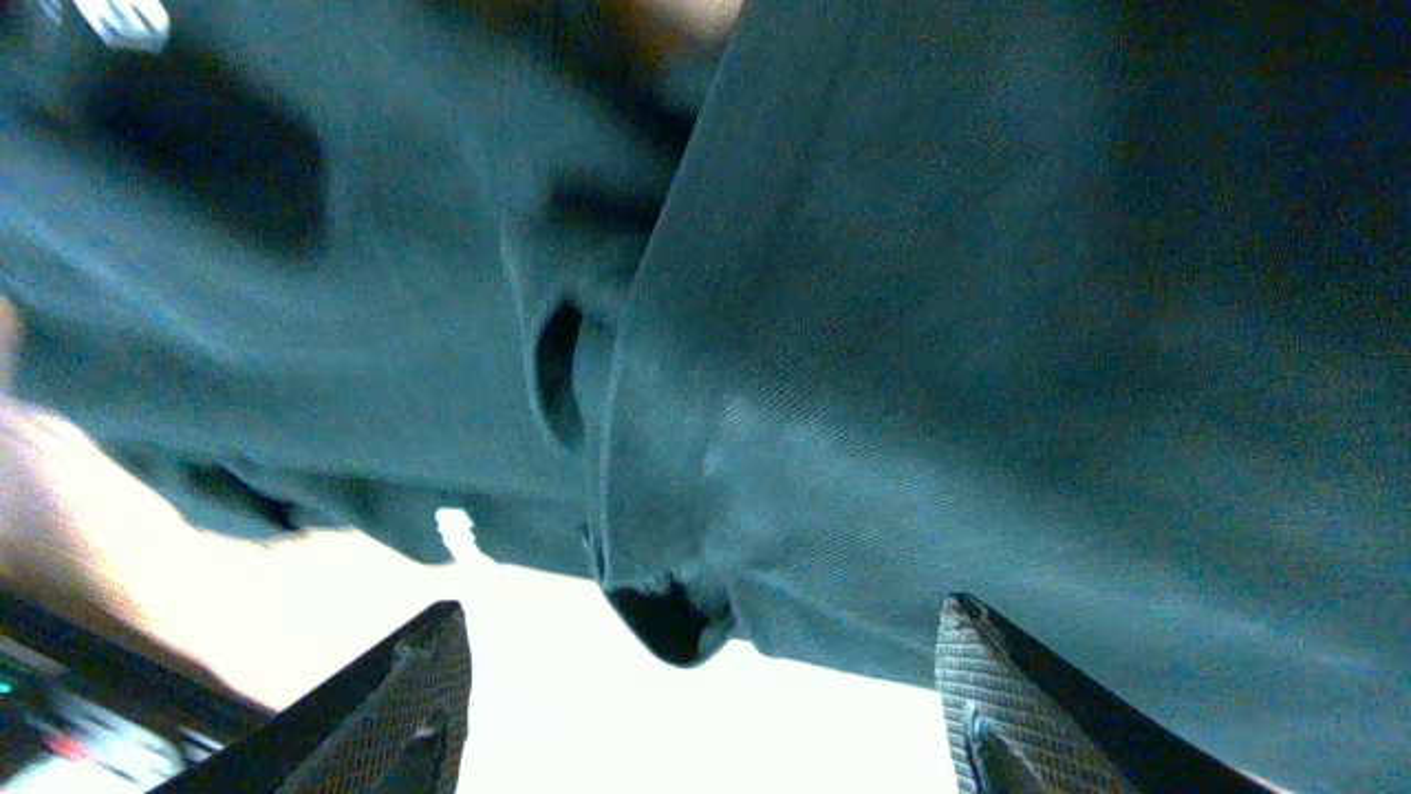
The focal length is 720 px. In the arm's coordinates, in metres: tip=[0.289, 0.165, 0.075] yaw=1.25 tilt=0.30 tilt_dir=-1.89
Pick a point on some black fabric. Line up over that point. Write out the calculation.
Black fabric: pixel (993, 287)
Where the gripper would land: (777, 472)
Offset right in the image ≈ 0.034 m
Offset up in the image ≈ 0.035 m
Image right, in the arm's axes = (cos(yaw), sin(yaw)) = (cos(1.25), sin(1.25)) = (0.315, 0.949)
Image up, in the arm's axes = (-sin(yaw), cos(yaw)) = (-0.949, 0.315)
Move = offset right × image right + offset up × image up = 0.034 × (0.315, 0.949) + 0.035 × (-0.949, 0.315) = (-0.023, 0.043) m
New position = tip + move = (0.289, 0.165) + (-0.023, 0.043) = (0.266, 0.208) m
Length of the move = √((-0.023)² + 0.043²) = 0.049 m
Lined up before the move (within 0.02 m)? 0.049 ≥ 0.02, so no
